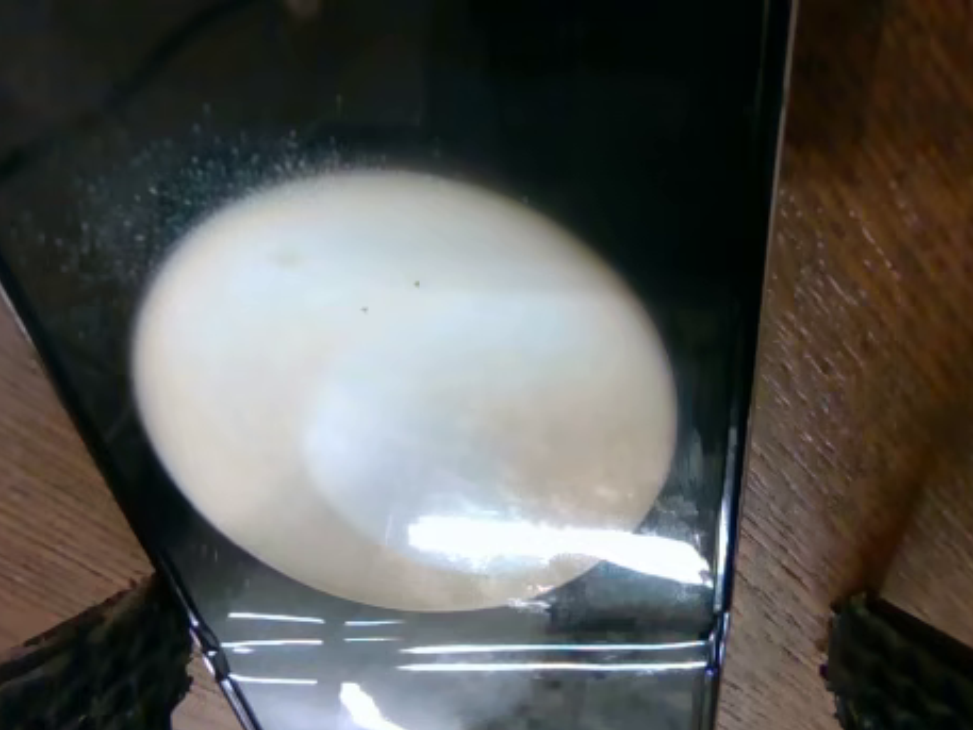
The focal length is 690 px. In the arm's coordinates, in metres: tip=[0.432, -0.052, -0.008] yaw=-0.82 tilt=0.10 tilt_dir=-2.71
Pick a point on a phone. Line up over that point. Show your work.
Phone: at (107, 113)
Going straight down, the gripper lands at: (516, 629)
Gap right in the image ≈ -0.036 m
Gap up in the image ≈ 0.067 m
Image right, in the arm's axes = (cos(yaw), sin(yaw)) = (cos(-0.82), sin(-0.82)) = (0.682, -0.731)
Image up, in the arm's axes = (-sin(yaw), cos(yaw)) = (0.731, 0.682)
Move = gap right × image right + gap up × image up = -0.036 × (0.682, -0.731) + 0.067 × (0.731, 0.682) = (0.024, 0.072) m
Target = tip + move = (0.432, -0.052) + (0.024, 0.072) = (0.456, 0.020) m
Length of the move = √(0.024² + 0.072²) = 0.076 m
Lined up already (within 0.02 m)? 0.076 ≥ 0.02, so no
